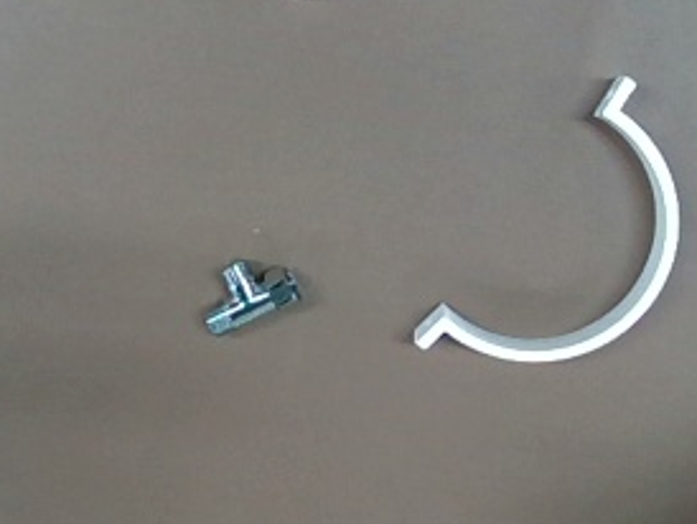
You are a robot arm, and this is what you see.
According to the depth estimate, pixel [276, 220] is 59.7 cm from the camera.
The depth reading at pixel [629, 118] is 58.2 cm.
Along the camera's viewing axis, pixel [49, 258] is 60.5 cm out.
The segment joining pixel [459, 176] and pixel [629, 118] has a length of 10.3 cm.
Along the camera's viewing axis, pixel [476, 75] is 58.0 cm out.
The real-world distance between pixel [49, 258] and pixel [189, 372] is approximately 11.3 cm.
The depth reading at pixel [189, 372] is 61.4 cm.
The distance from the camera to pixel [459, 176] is 59.0 cm.
